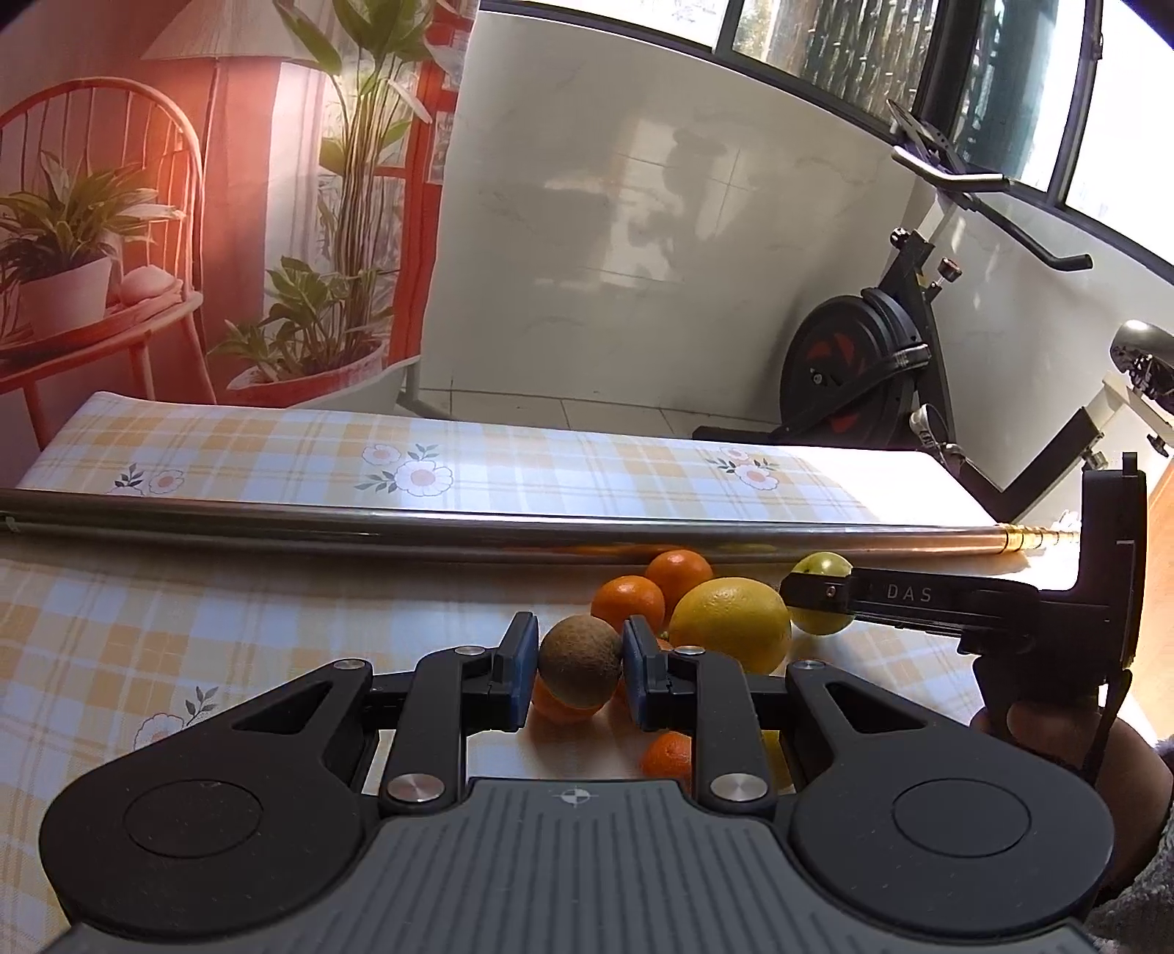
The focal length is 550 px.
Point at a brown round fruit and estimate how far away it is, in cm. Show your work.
Location: (580, 647)
Endpoints: (579, 615), (579, 708)
Size in pixels = 708 − 615 = 93 px
Physical size ≈ 2.5 cm
Distance from the camera = focal length × physical size ÷ size in pixels = 550 × 2.5 ÷ 93 = 14.8 cm
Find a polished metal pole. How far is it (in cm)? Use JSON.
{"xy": [291, 528], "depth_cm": 25.9}
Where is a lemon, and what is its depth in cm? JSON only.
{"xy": [739, 617], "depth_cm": 24.3}
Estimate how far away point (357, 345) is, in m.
0.94
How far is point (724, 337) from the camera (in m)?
1.48
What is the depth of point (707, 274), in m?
1.35
